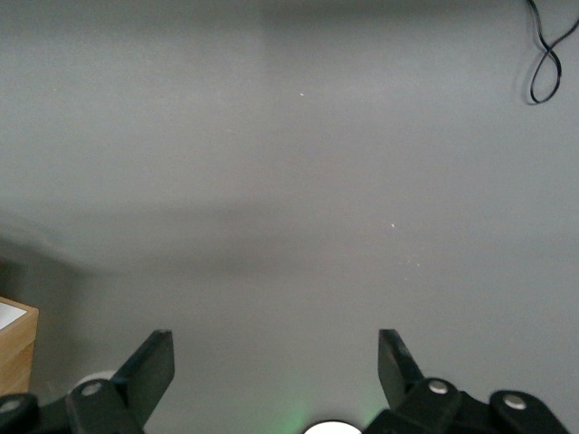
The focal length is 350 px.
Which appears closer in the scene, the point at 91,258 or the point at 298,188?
the point at 298,188

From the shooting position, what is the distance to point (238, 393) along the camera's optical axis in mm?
714

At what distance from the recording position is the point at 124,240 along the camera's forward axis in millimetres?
629

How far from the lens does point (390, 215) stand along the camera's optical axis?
22.78 inches

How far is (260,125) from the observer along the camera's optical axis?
1.806 ft

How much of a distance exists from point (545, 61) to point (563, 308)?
41.2cm

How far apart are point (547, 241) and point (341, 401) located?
1.571 feet

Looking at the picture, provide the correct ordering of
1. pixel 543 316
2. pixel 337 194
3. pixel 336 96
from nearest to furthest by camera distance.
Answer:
pixel 336 96 < pixel 337 194 < pixel 543 316

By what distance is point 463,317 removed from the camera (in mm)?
624

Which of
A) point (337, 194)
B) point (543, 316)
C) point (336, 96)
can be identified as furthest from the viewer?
point (543, 316)

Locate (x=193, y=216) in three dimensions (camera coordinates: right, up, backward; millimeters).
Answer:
(-171, 3, -605)

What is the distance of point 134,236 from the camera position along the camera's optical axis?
626 mm

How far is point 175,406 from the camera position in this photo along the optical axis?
0.74 metres

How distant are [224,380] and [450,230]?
1.708 ft

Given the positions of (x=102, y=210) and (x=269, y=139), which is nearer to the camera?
(x=269, y=139)

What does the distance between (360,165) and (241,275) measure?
0.28 meters

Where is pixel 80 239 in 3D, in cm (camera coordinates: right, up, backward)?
(-38.6, -3.8, -63.6)

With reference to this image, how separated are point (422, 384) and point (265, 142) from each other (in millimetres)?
490

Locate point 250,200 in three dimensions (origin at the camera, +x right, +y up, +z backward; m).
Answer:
(-0.070, 0.030, -0.588)

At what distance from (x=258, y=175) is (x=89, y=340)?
1.617ft

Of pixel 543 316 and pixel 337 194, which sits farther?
pixel 543 316

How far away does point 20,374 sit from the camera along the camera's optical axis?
0.70 m

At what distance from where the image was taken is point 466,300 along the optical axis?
24.15 inches
